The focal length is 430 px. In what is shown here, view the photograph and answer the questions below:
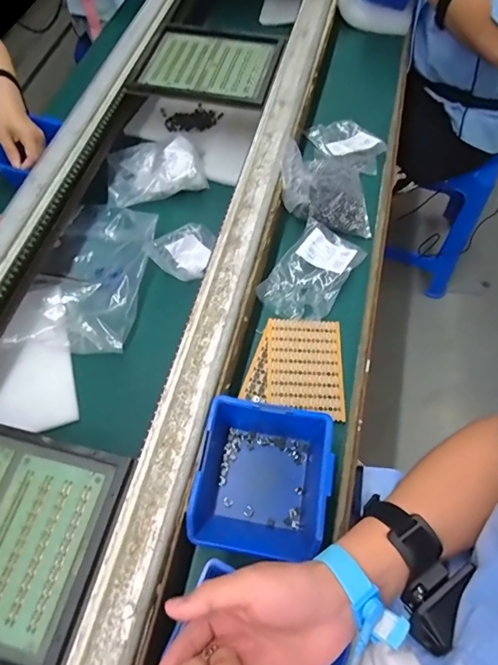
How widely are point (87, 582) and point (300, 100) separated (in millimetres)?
654

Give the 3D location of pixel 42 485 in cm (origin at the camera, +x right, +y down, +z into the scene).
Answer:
(-19.2, 14.2, 39.6)

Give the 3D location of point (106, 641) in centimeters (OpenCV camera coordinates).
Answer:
(-11.1, 24.2, 33.4)

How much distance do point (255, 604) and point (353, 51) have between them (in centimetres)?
90.9

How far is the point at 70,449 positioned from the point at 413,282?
1130 millimetres

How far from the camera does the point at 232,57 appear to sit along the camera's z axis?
0.690 m

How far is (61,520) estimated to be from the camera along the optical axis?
1.254 ft

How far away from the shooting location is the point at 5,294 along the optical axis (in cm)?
50.7

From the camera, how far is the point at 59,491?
0.394m

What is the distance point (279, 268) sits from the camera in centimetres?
57.0

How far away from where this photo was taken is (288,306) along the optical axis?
531 millimetres

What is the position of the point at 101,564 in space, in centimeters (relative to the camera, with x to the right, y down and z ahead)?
(-12.5, 19.7, 36.2)

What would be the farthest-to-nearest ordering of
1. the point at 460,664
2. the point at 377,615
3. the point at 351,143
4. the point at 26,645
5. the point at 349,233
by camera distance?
the point at 351,143 > the point at 349,233 > the point at 26,645 > the point at 377,615 > the point at 460,664

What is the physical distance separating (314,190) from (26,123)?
458mm

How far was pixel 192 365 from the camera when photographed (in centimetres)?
44.0

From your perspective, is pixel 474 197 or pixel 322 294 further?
pixel 474 197

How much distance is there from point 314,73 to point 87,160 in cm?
37.5

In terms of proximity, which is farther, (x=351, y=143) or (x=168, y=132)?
(x=168, y=132)

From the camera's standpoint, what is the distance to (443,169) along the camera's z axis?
98.2cm

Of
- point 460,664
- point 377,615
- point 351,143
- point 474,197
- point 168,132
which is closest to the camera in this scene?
point 460,664

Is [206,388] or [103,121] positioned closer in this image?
[206,388]

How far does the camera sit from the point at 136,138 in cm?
76.4

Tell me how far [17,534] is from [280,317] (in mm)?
348
